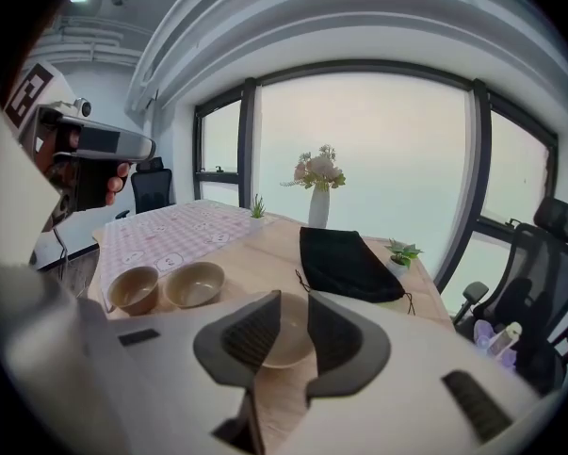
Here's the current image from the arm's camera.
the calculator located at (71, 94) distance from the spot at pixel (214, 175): Calculator not visible.
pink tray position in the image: Not in view.
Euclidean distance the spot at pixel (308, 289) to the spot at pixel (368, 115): 1017 millimetres.
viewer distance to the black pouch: 389 millimetres.
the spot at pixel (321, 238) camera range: 492 millimetres.
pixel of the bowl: (285, 347)
